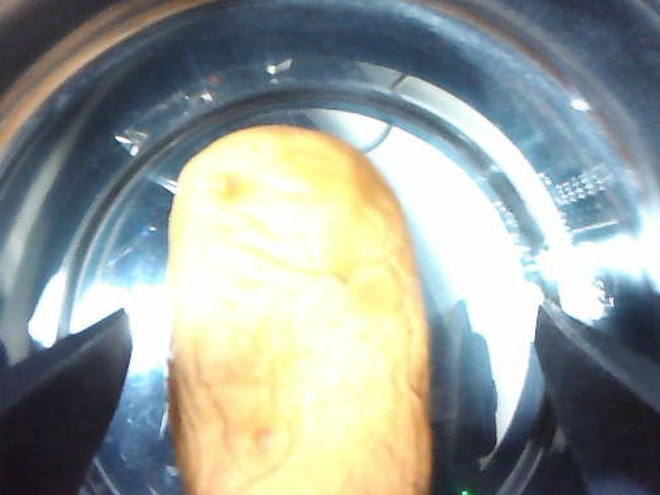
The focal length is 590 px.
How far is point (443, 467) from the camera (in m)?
0.140
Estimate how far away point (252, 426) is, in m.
0.094
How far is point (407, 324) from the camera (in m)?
0.104
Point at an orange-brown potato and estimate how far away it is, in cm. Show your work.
Location: (300, 365)
Endpoints: (175, 313), (423, 310)
Size in pixels = √((423 - 175)² + (313 - 310)²) = 248 px
Physical size ≈ 4.4 cm
Distance from the camera = focal length · physical size / size in pixels = 590 · 4.4 / 248 = 10.5 cm
